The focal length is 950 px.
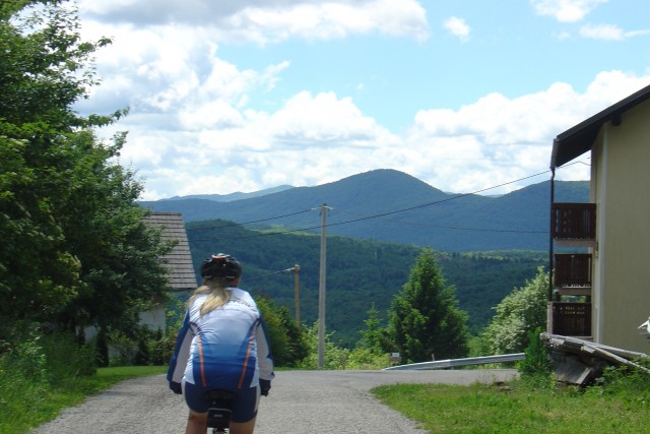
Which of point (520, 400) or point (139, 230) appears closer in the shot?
point (520, 400)

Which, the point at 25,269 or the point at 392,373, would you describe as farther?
the point at 392,373

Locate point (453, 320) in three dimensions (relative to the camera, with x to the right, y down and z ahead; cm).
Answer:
(819, 661, 6081)

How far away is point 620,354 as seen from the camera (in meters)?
16.3

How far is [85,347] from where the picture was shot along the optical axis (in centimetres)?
1883

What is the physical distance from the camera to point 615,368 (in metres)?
15.2

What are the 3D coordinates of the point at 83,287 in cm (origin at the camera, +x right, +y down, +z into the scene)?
(-496, 144, 1959)

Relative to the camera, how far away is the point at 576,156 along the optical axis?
25.9 m

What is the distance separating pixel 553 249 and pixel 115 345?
1628 centimetres

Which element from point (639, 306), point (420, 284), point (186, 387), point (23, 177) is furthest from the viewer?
point (420, 284)

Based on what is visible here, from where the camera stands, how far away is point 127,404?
12.6m

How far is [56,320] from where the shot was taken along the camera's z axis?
930 inches

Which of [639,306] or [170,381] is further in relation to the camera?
[639,306]

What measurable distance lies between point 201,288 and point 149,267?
1870 cm

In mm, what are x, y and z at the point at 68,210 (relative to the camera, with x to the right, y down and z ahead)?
(-4320, -103, 16062)

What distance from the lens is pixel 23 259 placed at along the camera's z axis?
14000 millimetres

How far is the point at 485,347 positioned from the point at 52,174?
51.4m

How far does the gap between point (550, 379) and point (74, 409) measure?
29.9ft

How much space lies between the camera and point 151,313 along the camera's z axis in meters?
38.7

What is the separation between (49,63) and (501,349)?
4723 centimetres

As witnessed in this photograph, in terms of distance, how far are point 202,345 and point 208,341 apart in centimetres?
4

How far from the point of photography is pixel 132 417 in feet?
36.7

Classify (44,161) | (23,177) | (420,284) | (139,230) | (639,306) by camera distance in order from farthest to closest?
(420,284) → (139,230) → (639,306) → (44,161) → (23,177)
